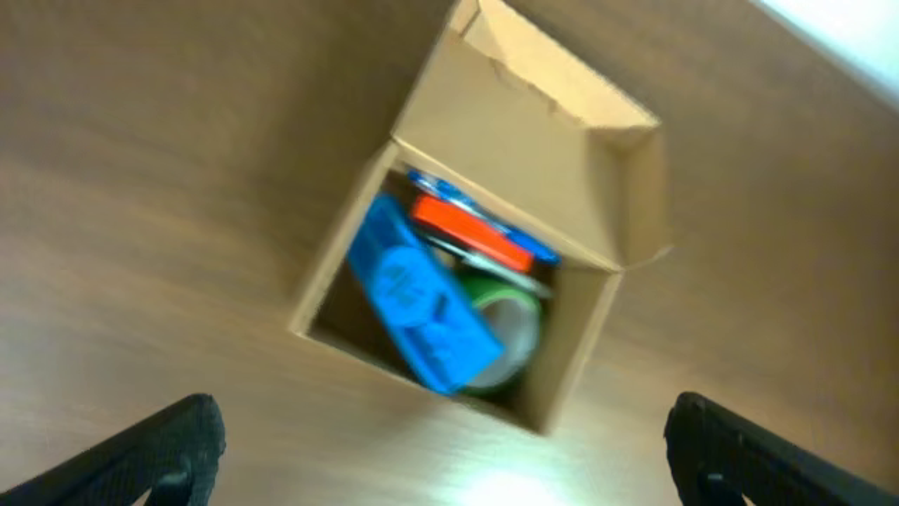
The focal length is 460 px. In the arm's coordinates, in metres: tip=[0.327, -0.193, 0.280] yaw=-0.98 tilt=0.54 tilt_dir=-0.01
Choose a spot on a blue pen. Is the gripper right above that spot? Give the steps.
Blue pen: pixel (431, 184)
Where the gripper would land: (332, 289)
Error right in the image ≈ 0.061 m
Error up in the image ≈ 0.078 m
Image right, in the arm's axes = (cos(yaw), sin(yaw)) = (cos(-0.98), sin(-0.98)) = (0.557, -0.830)
Image up, in the arm's axes = (-sin(yaw), cos(yaw)) = (0.830, 0.557)
Move = error right * image right + error up * image up = 0.061 * (0.557, -0.830) + 0.078 * (0.830, 0.557) = (0.099, -0.007) m
Target = tip + move = (0.327, -0.193) + (0.099, -0.007) = (0.426, -0.200) m
Distance to move = sqrt(0.099^2 + (-0.007)^2) = 0.099 m
Lined up (within 0.02 m)? 0.099 >= 0.02, so no
